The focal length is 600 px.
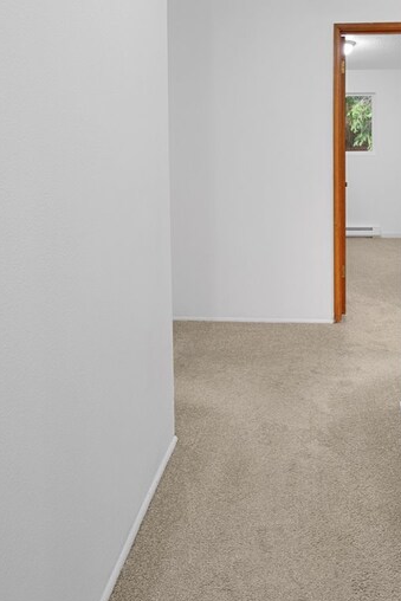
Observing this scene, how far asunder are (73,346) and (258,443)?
4.54ft

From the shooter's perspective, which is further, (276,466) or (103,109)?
(276,466)

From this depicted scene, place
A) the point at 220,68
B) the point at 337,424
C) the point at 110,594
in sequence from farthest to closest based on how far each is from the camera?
the point at 220,68 → the point at 337,424 → the point at 110,594

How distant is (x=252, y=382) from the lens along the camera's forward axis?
10.9 feet

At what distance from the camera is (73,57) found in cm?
140

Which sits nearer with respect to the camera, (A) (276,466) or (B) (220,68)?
(A) (276,466)

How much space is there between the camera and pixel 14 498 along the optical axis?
1.24m

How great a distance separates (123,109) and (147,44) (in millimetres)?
396

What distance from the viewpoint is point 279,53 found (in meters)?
3.95

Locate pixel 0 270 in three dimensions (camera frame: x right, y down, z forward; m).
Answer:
(-0.35, -0.06, 1.13)

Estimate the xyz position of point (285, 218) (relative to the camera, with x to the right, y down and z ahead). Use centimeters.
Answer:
(62, -60, 423)

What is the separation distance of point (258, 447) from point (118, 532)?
0.84 metres

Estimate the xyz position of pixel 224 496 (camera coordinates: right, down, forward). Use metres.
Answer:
(0.10, 0.69, 2.30)

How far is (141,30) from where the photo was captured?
1969 mm

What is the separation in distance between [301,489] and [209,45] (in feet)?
9.98

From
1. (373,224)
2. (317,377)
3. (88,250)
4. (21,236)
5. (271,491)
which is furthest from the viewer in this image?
(373,224)

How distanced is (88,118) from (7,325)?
0.62 meters

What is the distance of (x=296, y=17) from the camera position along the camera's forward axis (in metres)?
3.88

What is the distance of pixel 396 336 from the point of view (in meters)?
3.98

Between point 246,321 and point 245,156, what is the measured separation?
1198 millimetres

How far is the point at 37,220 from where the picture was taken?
1.26 metres

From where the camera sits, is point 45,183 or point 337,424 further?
point 337,424

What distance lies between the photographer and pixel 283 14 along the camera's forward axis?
389 centimetres
